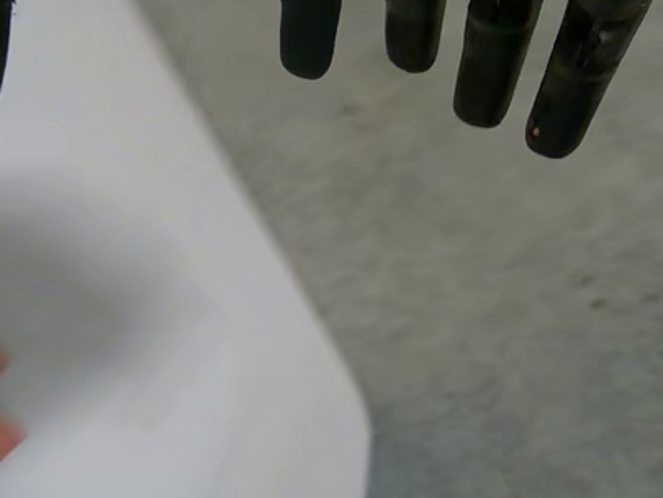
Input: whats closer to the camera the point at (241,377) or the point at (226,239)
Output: The point at (241,377).
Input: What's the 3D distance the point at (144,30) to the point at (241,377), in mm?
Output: 297 mm.
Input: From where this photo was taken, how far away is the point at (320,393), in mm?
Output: 461 mm.
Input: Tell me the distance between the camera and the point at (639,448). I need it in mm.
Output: 559 mm.
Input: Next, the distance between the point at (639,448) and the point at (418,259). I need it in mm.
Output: 253 mm.
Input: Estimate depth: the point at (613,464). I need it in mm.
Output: 565 mm.
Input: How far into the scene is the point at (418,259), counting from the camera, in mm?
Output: 538 mm.
